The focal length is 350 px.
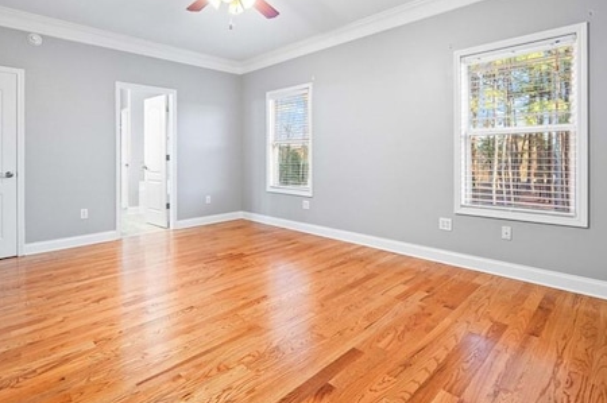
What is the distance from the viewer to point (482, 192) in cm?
345

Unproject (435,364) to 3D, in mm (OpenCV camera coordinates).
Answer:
(731, 893, 2004)

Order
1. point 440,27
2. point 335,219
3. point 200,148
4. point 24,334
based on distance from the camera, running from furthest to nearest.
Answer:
point 200,148, point 335,219, point 440,27, point 24,334

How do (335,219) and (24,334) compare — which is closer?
(24,334)

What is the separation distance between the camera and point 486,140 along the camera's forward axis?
11.0 ft

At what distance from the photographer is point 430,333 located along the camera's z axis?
2334 millimetres

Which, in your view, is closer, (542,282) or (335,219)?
(542,282)

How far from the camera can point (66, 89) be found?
4.34 meters

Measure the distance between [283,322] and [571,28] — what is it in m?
3.28

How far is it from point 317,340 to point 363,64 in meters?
3.36

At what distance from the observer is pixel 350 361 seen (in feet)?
6.67

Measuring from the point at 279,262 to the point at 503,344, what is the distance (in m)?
2.23

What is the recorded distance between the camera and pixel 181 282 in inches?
129

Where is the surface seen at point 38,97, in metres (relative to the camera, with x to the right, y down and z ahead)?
(-3.19, -1.26, 4.13)

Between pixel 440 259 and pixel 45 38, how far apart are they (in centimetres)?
529

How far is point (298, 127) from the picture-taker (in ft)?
17.4

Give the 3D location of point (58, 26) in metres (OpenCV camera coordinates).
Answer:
(-3.00, -2.17, 4.14)

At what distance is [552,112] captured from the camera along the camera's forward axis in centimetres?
294

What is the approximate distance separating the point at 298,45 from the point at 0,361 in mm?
4606

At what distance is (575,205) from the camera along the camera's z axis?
2885 millimetres

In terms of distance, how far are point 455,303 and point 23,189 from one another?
187 inches

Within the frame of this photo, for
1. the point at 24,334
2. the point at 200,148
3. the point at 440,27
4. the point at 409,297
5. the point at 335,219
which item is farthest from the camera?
the point at 200,148
